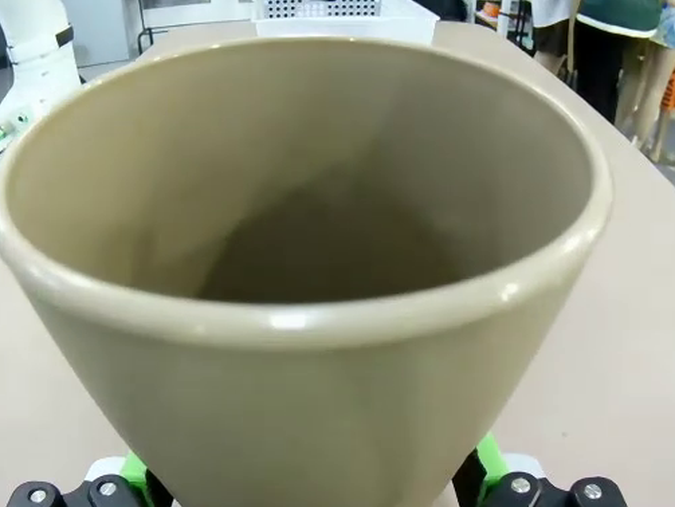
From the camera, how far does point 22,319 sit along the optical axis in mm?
238

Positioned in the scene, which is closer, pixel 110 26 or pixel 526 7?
pixel 526 7

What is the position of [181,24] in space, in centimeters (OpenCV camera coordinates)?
(-126.6, -190.6, 357.5)

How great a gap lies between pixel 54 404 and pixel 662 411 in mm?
300

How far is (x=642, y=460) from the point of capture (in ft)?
0.585

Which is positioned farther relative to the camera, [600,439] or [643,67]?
[643,67]

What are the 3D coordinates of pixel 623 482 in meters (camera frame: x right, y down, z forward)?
(0.128, 0.100, 0.172)

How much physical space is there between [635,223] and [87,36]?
4.088 meters

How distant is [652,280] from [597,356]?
93mm

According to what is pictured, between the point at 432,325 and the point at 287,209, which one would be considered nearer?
the point at 432,325

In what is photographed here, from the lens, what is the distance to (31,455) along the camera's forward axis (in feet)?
0.570

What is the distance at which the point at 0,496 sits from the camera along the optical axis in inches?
6.09

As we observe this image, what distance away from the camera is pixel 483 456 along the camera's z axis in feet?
0.340

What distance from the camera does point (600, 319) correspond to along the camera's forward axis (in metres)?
0.249

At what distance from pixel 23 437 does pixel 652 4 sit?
76.79 inches

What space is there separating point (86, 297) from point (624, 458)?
0.225 meters

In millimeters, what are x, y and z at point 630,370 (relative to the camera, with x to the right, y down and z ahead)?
(155, 61, 219)

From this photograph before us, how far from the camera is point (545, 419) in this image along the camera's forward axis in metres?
0.200

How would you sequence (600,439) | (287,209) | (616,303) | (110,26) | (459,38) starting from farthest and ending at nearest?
(110,26) > (459,38) > (616,303) > (600,439) > (287,209)

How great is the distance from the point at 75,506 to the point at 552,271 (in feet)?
0.326

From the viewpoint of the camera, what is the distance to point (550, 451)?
0.187m

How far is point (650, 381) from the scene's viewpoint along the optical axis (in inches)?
8.39

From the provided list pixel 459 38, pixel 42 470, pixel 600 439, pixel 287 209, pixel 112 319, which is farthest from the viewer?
pixel 459 38
